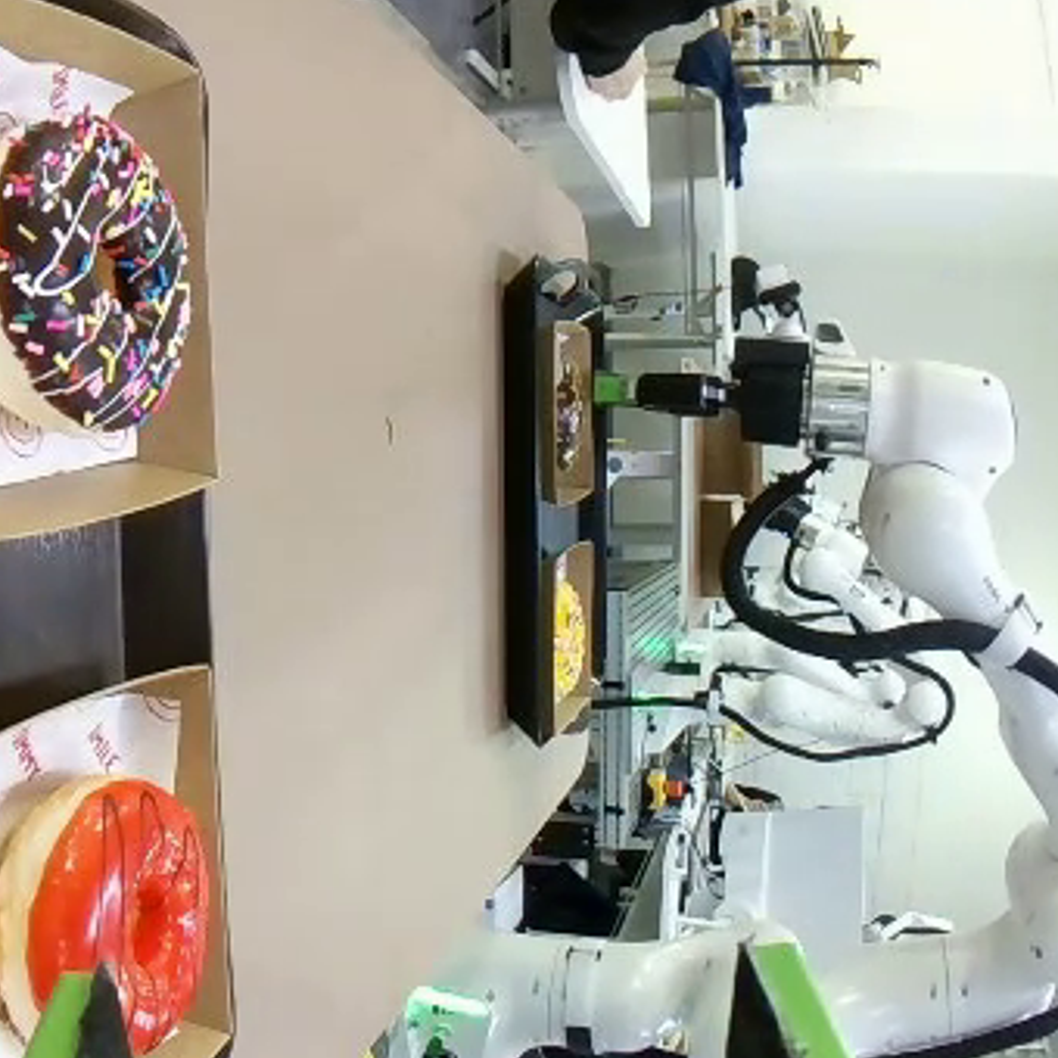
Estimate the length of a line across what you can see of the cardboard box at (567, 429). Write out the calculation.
True size ≈ 14.8 cm
Opposite edges: (564, 322), (570, 502)
Apparent size = √((570 - 564)² + (502 - 322)²) = 180 px
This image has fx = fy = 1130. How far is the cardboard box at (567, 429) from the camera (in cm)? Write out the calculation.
Distance from the camera = focal length · true size / apparent size = 1130 · 14.8 / 180 = 92.9 cm
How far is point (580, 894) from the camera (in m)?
2.815
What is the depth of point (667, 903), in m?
2.504
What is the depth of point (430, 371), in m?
0.722
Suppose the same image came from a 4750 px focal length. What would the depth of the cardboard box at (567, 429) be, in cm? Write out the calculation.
Distance from the camera = focal length · true size / apparent size = 4750 · 14.8 / 180 = 390.6 cm
